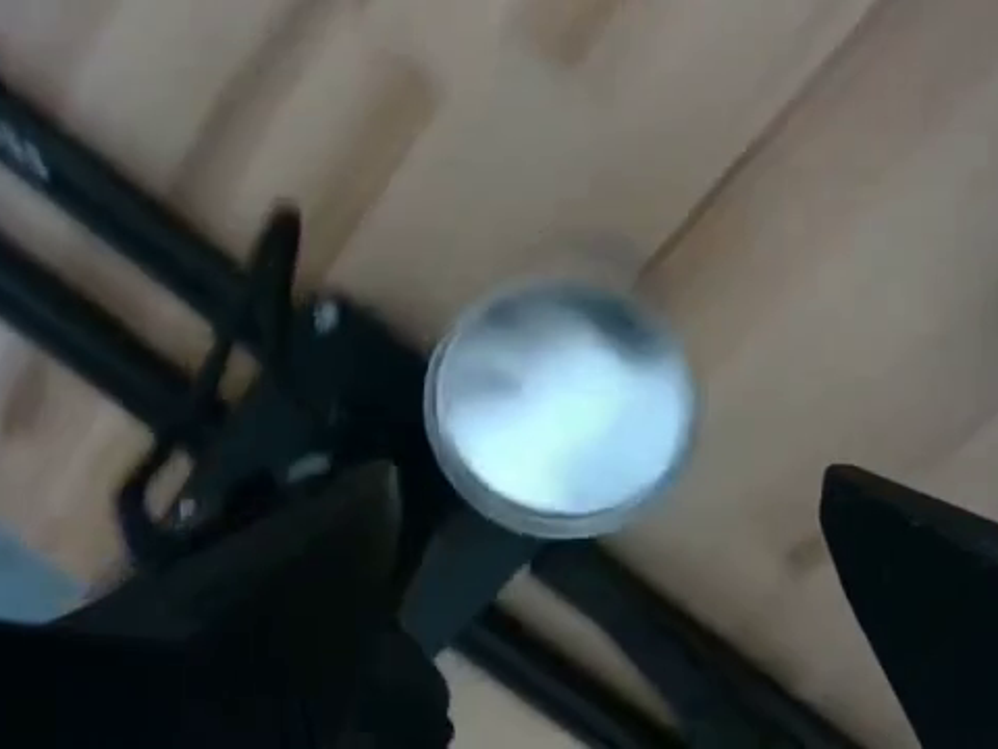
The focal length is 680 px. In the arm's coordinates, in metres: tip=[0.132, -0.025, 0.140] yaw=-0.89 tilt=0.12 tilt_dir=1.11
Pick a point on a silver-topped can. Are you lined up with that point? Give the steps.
Silver-topped can: pixel (562, 406)
Spot straight below the gripper: (613, 388)
Error right in the image ≈ -0.014 m
Error up in the image ≈ -0.005 m
Image right, in the arm's axes = (cos(yaw), sin(yaw)) = (cos(-0.89), sin(-0.89)) = (0.629, -0.777)
Image up, in the arm's axes = (-sin(yaw), cos(yaw)) = (0.777, 0.629)
Move = error right × image right + error up × image up = -0.014 × (0.629, -0.777) + (-0.005) × (0.777, 0.629) = (-0.013, 0.008) m
New position = tip + move = (0.132, -0.025) + (-0.013, 0.008) = (0.119, -0.017) m
Length of the move = √((-0.013)² + 0.008²) = 0.015 m
Lined up (within 0.02 m)? 0.015 < 0.02, so yes
